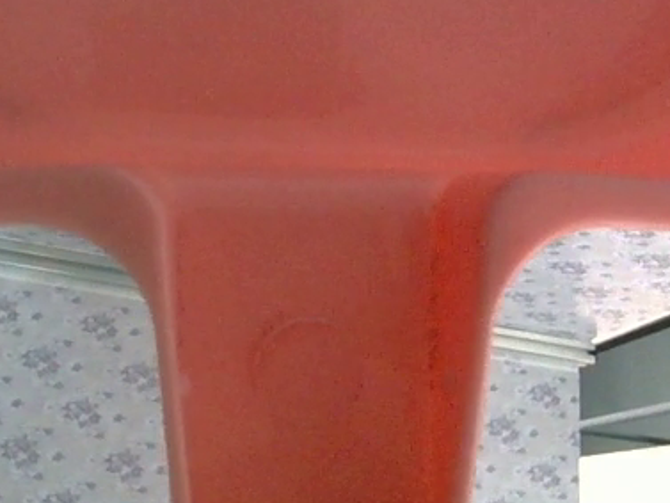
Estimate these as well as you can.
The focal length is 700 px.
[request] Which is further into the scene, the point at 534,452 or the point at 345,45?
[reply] the point at 534,452
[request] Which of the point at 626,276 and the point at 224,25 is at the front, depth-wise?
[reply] the point at 224,25
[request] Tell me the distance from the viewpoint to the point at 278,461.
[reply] 5.4 centimetres
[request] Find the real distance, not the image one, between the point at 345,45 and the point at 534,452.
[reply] 100.3 centimetres
